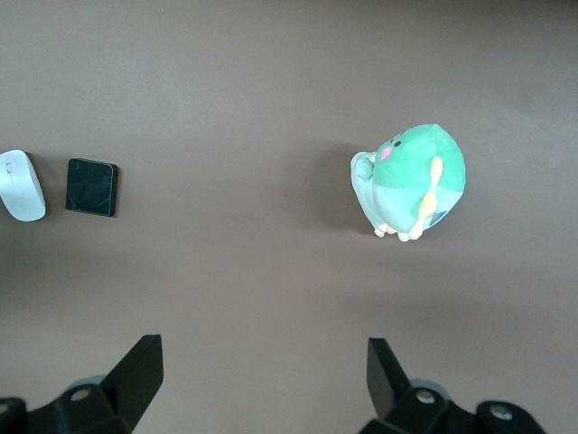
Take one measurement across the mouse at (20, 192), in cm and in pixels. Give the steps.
Real size ≈ 11.0 cm
Opposite edges: (7, 152), (30, 221)
Apparent size = sqrt((30 - 7)^2 + (221 - 152)^2) = 73 px
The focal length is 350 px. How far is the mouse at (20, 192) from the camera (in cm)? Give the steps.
Distance from the camera = focal length * real size / apparent size = 350 * 11.0 / 73 = 52.7 cm
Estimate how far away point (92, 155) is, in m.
0.555
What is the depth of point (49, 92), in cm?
54.2
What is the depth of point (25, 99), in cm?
54.4
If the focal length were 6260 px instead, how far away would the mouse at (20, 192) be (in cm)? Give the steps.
Distance from the camera = focal length * real size / apparent size = 6260 * 11.0 / 73 = 943.3 cm
